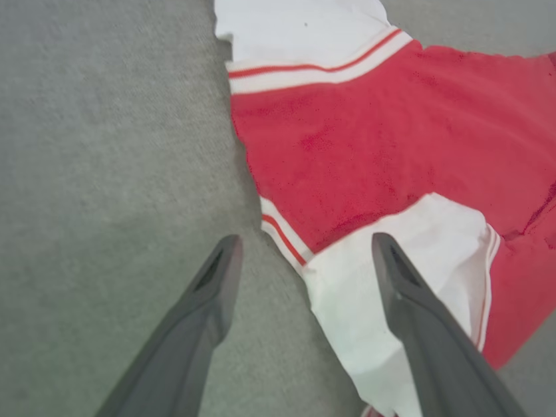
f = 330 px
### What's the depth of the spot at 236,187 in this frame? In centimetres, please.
I'd estimate 19.6 centimetres.

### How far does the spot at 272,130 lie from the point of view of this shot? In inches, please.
Its depth is about 8.5 inches.

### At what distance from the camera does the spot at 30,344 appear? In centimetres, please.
That's 14.6 centimetres.

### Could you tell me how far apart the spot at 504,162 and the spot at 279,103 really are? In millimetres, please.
Somewhere around 234 millimetres.

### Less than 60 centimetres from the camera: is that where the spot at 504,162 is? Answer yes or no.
yes

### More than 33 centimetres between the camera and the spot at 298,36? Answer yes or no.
no

